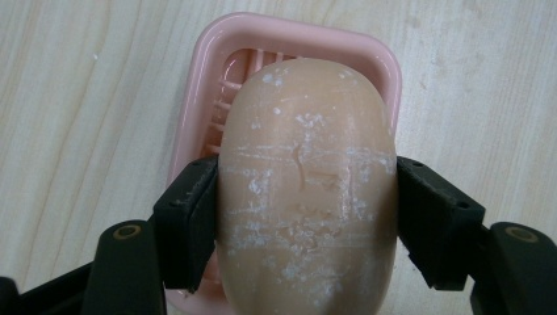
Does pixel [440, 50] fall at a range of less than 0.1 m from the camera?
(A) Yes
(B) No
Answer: B
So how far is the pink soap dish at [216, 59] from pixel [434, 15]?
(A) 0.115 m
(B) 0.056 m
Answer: A
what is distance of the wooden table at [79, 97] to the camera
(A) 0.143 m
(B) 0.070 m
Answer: A
